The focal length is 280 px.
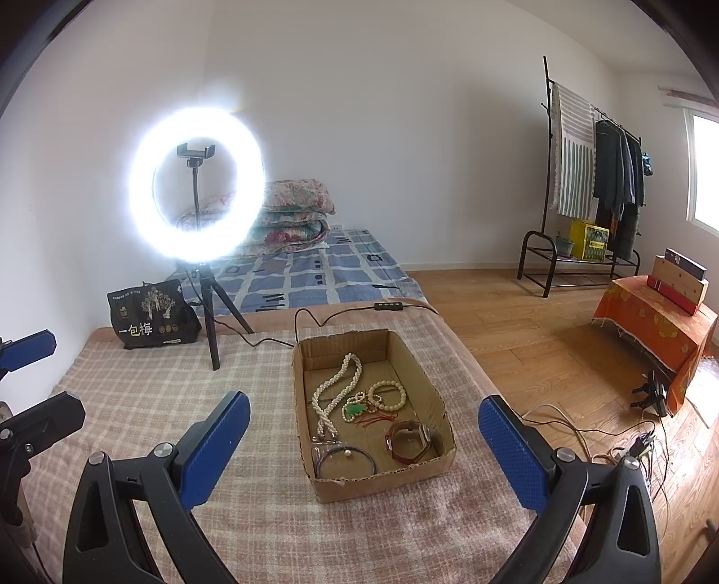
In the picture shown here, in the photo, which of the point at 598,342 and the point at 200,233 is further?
the point at 598,342

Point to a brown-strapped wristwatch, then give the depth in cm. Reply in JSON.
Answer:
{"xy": [410, 440], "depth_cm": 33.5}

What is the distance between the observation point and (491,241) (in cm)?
187.1

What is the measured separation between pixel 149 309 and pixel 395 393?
559 millimetres

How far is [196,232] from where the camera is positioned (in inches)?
16.39

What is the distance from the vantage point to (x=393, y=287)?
83.5 cm

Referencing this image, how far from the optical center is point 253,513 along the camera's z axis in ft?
0.782

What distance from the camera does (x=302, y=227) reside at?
3.885ft

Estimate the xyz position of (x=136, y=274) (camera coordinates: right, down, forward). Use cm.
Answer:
(-85.0, -14.4, 78.0)

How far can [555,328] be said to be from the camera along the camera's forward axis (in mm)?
1185

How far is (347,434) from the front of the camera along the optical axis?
1.144ft

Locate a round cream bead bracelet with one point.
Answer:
[387, 395]

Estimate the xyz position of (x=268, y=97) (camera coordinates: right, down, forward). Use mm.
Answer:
(-556, -1276, 1202)

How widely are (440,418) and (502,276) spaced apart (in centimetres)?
179.9

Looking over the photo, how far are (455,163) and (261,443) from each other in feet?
6.077

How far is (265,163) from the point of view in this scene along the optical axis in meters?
1.403

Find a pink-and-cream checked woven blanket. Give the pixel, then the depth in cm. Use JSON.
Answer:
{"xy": [179, 391], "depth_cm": 40.9}

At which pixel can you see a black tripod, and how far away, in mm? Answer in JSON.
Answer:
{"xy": [206, 292], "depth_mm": 475}

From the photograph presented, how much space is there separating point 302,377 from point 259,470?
0.167 meters

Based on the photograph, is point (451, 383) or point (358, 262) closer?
point (451, 383)

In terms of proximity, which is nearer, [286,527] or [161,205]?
[286,527]
